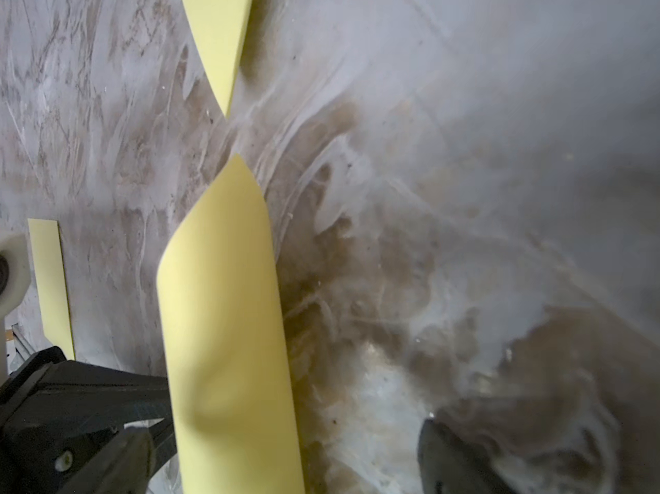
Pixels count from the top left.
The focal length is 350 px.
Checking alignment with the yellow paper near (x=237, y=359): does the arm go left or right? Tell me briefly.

Confirmed: left.

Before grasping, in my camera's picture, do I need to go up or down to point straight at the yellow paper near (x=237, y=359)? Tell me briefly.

Looks like up.

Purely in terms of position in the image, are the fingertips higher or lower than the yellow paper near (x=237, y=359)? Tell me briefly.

In the image, the fingertips appear lower than the yellow paper near (x=237, y=359).

